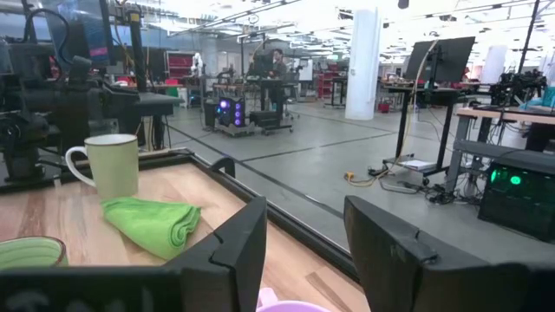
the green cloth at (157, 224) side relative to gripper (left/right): left
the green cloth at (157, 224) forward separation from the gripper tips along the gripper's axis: 26.2 cm
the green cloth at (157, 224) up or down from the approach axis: down
